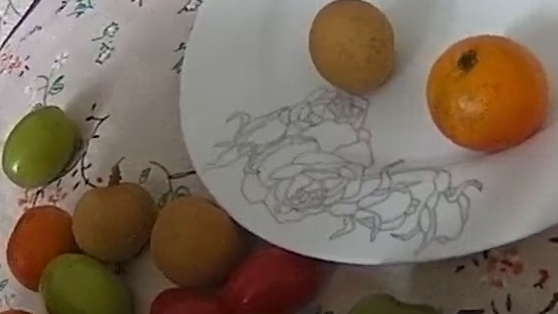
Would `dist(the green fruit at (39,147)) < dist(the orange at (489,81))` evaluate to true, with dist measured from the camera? No.
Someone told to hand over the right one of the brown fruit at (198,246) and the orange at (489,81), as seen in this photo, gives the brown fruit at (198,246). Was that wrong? Yes.
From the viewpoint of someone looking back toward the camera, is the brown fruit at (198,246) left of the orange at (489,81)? No.
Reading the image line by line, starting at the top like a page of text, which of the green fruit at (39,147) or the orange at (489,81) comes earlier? The orange.
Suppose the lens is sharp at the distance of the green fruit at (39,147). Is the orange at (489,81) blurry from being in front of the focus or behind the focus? In front of the focus.
